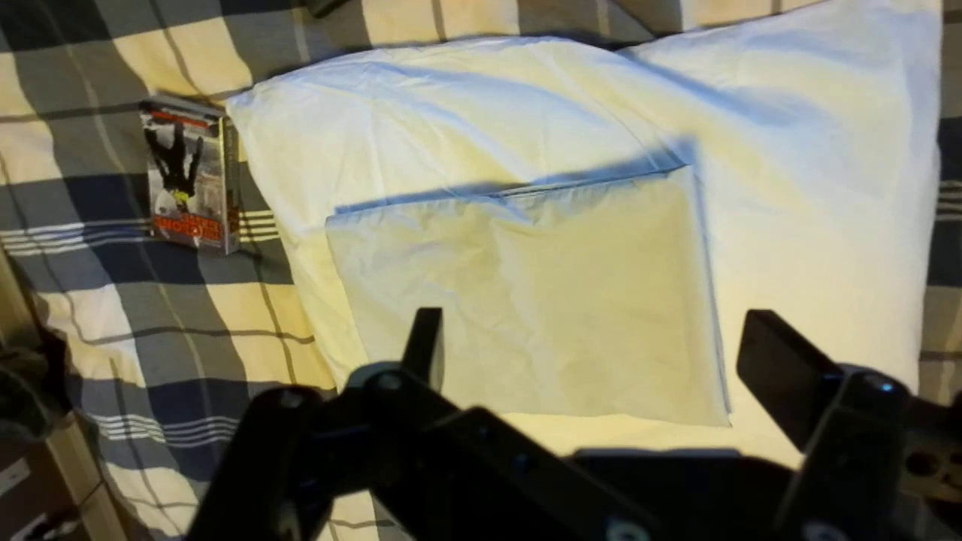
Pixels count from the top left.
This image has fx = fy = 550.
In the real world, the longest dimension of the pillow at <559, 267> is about 35.4 cm.
